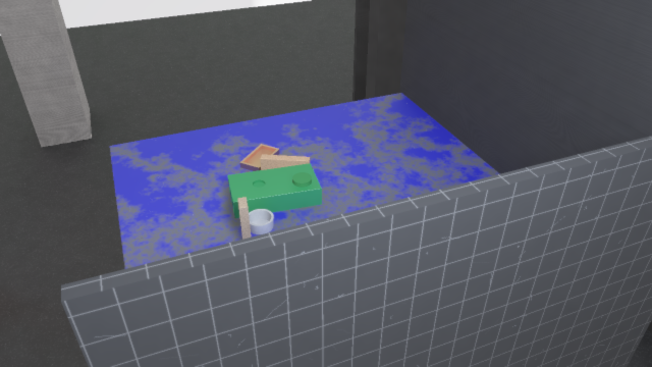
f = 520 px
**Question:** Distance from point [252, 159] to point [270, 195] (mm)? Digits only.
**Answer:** 207

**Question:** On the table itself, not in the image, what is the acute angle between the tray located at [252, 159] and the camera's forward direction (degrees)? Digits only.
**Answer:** 26

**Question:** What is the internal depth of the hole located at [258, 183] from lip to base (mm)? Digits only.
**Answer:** 5

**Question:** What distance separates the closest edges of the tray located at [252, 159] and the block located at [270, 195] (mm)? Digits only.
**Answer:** 53

